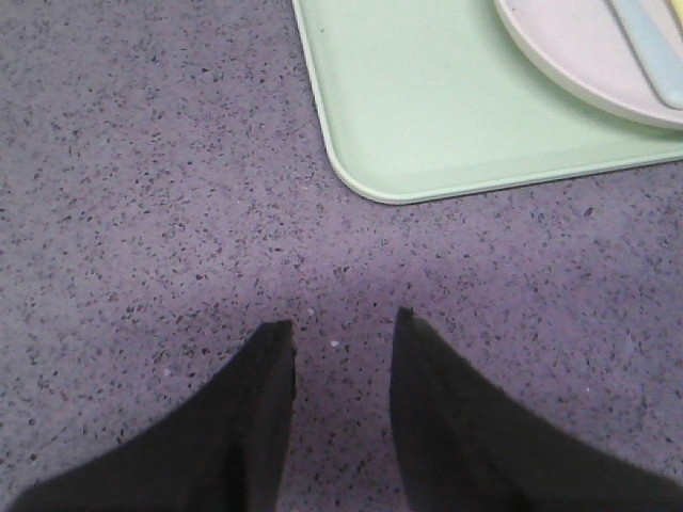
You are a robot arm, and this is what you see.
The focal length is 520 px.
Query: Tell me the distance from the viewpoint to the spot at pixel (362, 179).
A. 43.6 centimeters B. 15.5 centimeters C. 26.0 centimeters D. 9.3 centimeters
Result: C. 26.0 centimeters
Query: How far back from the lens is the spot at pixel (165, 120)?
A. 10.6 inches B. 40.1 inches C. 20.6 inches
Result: A. 10.6 inches
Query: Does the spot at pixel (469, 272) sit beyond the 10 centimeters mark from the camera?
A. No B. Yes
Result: B. Yes
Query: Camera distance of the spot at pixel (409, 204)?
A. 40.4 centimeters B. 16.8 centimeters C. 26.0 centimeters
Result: C. 26.0 centimeters
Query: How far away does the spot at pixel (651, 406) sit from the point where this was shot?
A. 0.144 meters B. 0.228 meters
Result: B. 0.228 meters
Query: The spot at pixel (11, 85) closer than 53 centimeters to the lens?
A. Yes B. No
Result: A. Yes
